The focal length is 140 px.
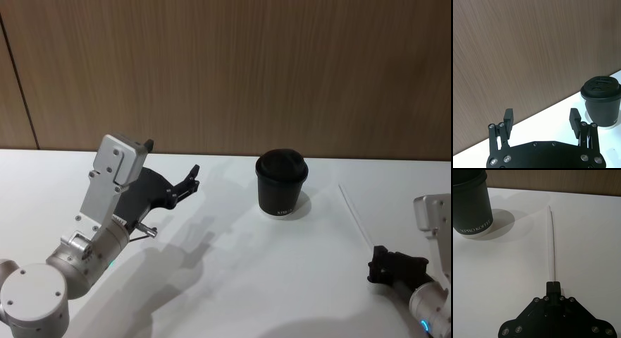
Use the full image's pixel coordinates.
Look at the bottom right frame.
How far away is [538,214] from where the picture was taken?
285 millimetres

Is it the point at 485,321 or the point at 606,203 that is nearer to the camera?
the point at 485,321

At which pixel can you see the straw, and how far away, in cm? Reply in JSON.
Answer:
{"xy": [551, 239], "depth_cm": 23.9}

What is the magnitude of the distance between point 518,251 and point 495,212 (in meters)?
0.123

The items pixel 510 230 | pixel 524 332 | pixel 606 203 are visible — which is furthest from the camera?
pixel 606 203

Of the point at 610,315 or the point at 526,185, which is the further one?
the point at 526,185

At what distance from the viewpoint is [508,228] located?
0.259m

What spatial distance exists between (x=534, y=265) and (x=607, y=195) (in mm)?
268

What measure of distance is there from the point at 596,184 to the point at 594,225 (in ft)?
0.402

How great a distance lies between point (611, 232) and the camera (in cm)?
24.9

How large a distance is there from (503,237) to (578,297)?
0.518ft

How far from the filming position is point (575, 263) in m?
0.210

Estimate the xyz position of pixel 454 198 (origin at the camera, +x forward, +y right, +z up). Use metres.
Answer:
(0.176, -0.103, 0.069)

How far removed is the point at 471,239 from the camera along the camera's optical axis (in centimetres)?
24.3

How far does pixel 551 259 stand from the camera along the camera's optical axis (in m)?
0.213

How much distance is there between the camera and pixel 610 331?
96 millimetres

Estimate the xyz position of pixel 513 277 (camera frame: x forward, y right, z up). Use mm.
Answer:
(197, -33, -34)

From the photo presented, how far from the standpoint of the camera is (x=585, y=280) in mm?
191
